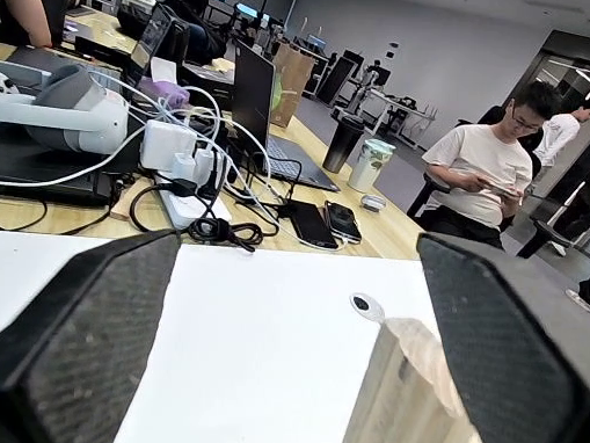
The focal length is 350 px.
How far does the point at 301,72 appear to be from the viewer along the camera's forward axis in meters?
1.293

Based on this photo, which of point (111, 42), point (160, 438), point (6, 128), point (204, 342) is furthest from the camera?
point (111, 42)

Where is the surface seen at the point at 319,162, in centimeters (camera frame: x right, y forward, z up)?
(7.9, 114.8, 19.2)

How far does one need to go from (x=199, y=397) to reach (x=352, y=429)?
0.202 meters

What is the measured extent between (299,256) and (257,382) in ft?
0.860

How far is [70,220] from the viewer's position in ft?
1.491

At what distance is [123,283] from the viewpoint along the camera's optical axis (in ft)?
0.233

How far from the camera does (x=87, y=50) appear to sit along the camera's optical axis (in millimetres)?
1111

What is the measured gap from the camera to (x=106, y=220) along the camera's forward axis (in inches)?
18.96

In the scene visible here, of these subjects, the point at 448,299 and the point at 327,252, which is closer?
the point at 448,299

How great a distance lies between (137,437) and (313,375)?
0.189 metres

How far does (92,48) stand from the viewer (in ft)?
3.653

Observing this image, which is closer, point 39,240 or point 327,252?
point 39,240

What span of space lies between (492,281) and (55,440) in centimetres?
7.5

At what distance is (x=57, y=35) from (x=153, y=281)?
1294 mm

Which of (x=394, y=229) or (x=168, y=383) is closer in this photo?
(x=168, y=383)

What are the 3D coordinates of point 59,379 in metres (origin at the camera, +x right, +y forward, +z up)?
(-0.036, 0.053, -0.024)

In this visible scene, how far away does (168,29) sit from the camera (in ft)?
3.030

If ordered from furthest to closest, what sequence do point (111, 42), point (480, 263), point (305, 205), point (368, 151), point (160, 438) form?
1. point (111, 42)
2. point (368, 151)
3. point (305, 205)
4. point (160, 438)
5. point (480, 263)

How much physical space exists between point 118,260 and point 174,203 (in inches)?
19.37

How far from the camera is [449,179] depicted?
1.639 m

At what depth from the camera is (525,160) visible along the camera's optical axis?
178.2 cm

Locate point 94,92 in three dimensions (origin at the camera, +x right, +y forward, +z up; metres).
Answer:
(-0.294, 0.526, 0.189)
